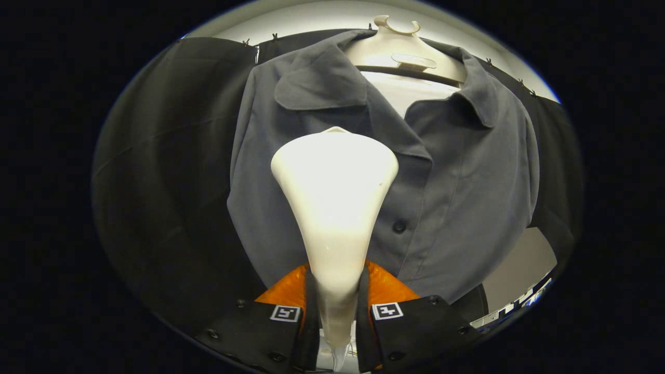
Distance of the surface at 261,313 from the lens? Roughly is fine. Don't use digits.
six centimetres

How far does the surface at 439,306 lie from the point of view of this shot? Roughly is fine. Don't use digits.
five centimetres

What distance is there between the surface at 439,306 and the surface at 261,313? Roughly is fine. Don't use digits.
nine centimetres

